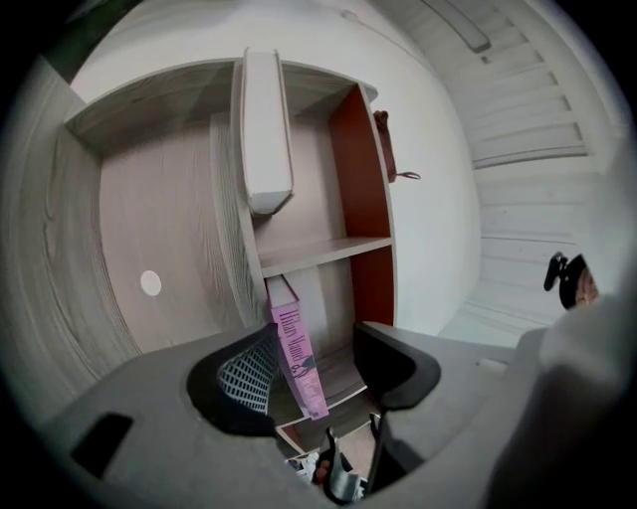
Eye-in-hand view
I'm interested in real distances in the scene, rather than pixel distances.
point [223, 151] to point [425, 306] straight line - 0.865 metres.
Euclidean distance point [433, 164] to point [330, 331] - 0.800 metres.
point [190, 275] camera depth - 0.221 metres.
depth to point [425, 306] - 0.577 metres.
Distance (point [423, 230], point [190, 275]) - 0.704 metres.
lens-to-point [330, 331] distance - 0.365 metres.
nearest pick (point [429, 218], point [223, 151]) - Point [223, 151].
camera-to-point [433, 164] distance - 0.530 metres.
